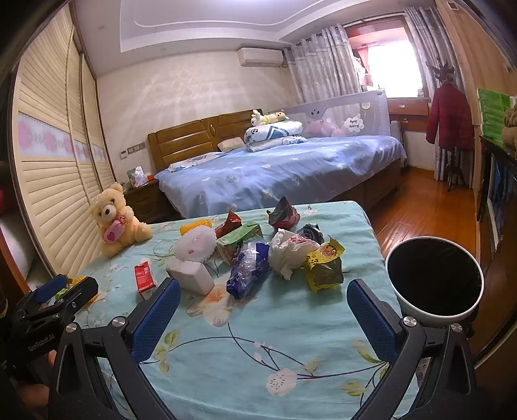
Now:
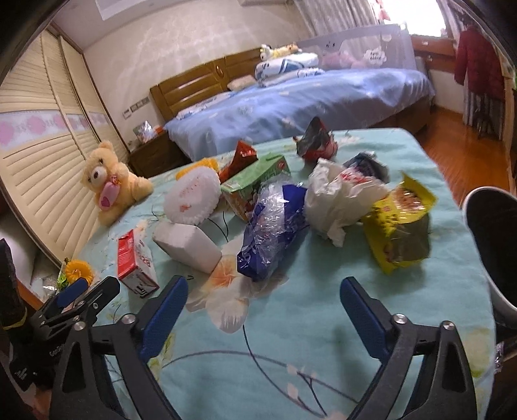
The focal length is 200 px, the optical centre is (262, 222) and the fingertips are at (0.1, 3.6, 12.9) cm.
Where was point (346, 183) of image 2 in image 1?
[292, 243]
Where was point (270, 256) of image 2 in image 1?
[246, 283]
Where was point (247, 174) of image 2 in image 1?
[234, 235]
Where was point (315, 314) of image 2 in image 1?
[272, 315]
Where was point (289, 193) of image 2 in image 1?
[260, 248]
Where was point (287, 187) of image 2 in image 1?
[258, 244]
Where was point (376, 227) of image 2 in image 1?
[307, 267]
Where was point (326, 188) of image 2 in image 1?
[279, 245]
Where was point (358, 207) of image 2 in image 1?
[298, 256]
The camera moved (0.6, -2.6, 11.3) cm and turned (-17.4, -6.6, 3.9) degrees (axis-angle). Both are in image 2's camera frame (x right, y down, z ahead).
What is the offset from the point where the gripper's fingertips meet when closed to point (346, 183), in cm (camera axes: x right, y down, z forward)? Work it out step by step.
Match in image 1: (292, 243)
Lens distortion: too large to triangulate
Estimated depth ≈ 13.6 cm
Right of the camera ≈ 6.2 cm
Down from the camera ≈ -2.9 cm
From the fingertips = (right, down, depth) - fingertips = (6.2, -2.9, 13.6) - (0.1, 3.6, 12.9) = (6.1, -6.5, 0.7) cm
Is that point where the fingertips would close? no
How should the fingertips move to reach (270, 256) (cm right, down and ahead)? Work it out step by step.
Match in image 1: (246, 283)
Lens distortion: small
Corrected for the turn = (246, 283) rotated by (17.4, 6.6, -3.9) degrees = (271, 221)
Shift in y = 221 - 256 = -35 px
Pixels from centre = 221 - 222 = -1 px
Depth = (focal length * move down - pixels from centre * move ahead) / shift = (200 * (-2.6) - (-1) * 11.3) / (-35) = (-520 - (-11.3)) / (-35) = -508.7 / (-35) = 14.5 cm
Right of the camera = (x - centre x) * depth / focal length = (270 - 262) * 14.5 / 200 = 0.6 cm
Down from the camera = (y - centre y) * depth / focal length = (256 - 222) * 14.5 / 200 = 2.5 cm
From the fingertips = (right, down, depth) - fingertips = (0.6, 2.5, 14.5) - (0.1, 3.6, 12.9) = (0.5, -1.1, 1.6) cm
Is that point where the fingertips would close? no
